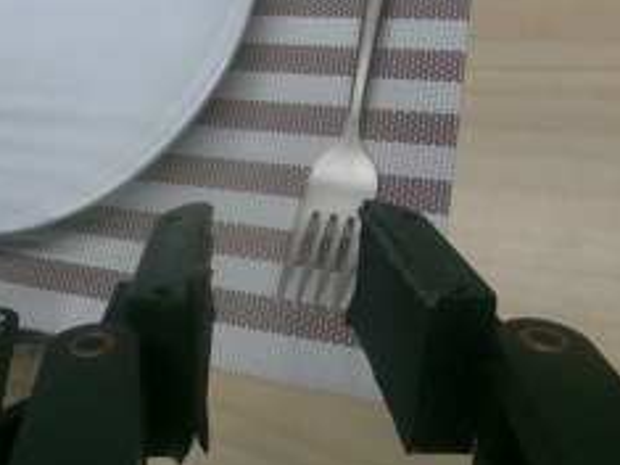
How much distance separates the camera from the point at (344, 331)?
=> About 18.5 cm.
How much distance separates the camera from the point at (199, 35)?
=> About 20.3 cm.
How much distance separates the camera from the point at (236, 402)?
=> About 18.6 cm.
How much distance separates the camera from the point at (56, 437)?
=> About 5.4 cm.
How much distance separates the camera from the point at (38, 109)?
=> About 21.1 cm.
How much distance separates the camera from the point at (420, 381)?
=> About 7.9 cm.
